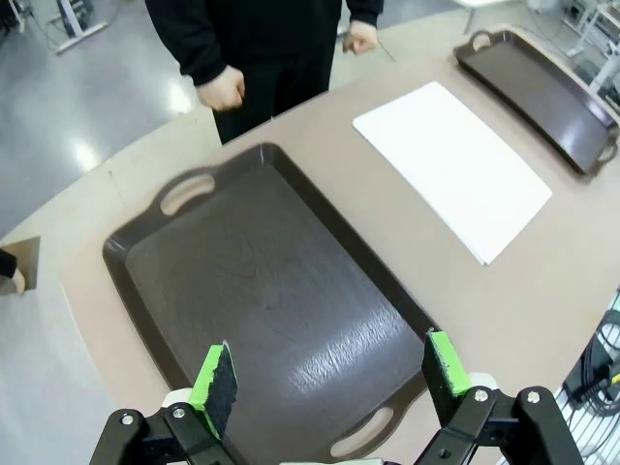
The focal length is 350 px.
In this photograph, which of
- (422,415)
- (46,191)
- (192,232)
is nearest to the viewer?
(422,415)

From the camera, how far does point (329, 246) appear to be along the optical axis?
1.454ft

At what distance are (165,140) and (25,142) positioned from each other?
1.106m

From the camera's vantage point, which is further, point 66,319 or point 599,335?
point 66,319

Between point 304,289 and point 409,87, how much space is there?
419 millimetres

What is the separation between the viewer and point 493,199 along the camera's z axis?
487 mm

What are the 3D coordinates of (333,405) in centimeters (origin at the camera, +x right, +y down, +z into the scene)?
(2.8, 19.1, 36.2)

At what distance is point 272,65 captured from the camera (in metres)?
0.698

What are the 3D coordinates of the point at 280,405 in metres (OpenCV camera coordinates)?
(-0.032, 0.190, 0.360)

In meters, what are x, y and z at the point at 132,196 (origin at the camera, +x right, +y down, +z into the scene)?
(-0.841, -0.189, 1.517)

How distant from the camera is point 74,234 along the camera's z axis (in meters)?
1.418

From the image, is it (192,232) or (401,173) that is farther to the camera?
(401,173)

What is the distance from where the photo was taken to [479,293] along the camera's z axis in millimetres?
425

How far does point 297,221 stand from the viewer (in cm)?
45.8

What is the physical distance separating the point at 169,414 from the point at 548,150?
0.703 m

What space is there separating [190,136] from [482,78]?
4.806ft

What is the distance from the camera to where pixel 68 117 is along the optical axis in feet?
5.783

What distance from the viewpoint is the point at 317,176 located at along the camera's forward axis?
495 mm

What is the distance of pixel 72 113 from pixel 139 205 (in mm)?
1961

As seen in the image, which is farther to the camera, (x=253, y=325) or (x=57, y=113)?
(x=57, y=113)

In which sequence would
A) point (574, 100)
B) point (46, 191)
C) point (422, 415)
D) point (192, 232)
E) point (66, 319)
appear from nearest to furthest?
1. point (422, 415)
2. point (192, 232)
3. point (574, 100)
4. point (66, 319)
5. point (46, 191)

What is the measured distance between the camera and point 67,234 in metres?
1.416

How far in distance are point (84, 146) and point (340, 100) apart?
173.8 centimetres
